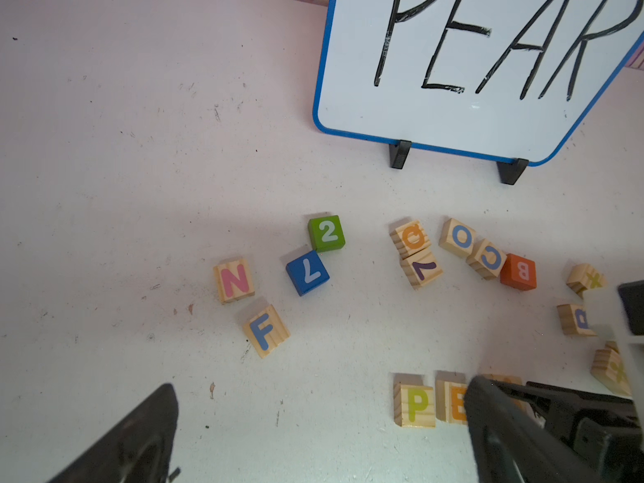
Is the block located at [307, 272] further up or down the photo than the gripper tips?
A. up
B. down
A

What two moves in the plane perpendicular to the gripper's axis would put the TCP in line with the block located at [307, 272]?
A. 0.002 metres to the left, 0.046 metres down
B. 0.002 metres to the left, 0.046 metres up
A

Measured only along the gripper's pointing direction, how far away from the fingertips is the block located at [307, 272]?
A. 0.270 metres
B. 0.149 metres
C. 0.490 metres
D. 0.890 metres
B

